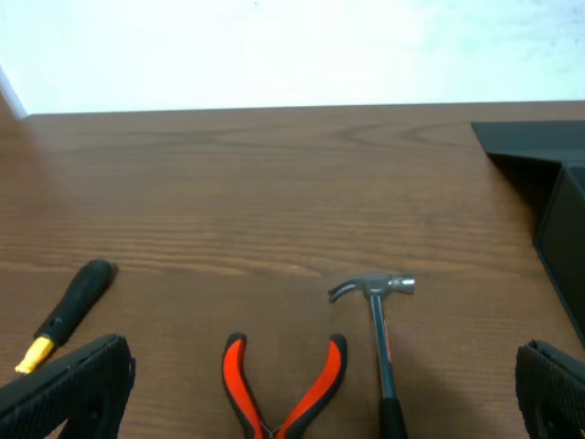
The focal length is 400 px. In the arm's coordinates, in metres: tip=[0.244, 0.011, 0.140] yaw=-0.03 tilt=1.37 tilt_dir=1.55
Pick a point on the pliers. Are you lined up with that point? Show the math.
Pliers: at (319, 393)
Spot straight below the gripper: below the image
Gap right in the image ≈ -0.010 m
Gap up in the image ≈ 0.069 m
Image right, in the arm's axes = (cos(yaw), sin(yaw)) = (cos(-0.03), sin(-0.03)) = (1.000, -0.030)
Image up, in the arm's axes = (-sin(yaw), cos(yaw)) = (0.030, 1.000)
Move = gap right × image right + gap up × image up = -0.010 × (1.000, -0.030) + 0.069 × (0.030, 1.000) = (-0.008, 0.069) m
Target = tip + move = (0.244, 0.011) + (-0.008, 0.069) = (0.236, 0.080) m
Length of the move = √((-0.008)² + 0.069²) = 0.069 m
Lined up (within 0.02 m)? 0.069 ≥ 0.02, so no
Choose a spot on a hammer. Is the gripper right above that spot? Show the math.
Hammer: at (378, 335)
Spot straight below the gripper: below the image
Gap right in the image ≈ 0.030 m
Gap up in the image ≈ 0.112 m
Image right, in the arm's axes = (cos(yaw), sin(yaw)) = (cos(-0.03), sin(-0.03)) = (1.000, -0.030)
Image up, in the arm's axes = (-sin(yaw), cos(yaw)) = (0.030, 1.000)
Move = gap right × image right + gap up × image up = 0.030 × (1.000, -0.030) + 0.112 × (0.030, 1.000) = (0.033, 0.111) m
Target = tip + move = (0.244, 0.011) + (0.033, 0.111) = (0.277, 0.122) m
Length of the move = √(0.033² + 0.111²) = 0.116 m
Lined up (within 0.02 m)? 0.116 ≥ 0.02, so no
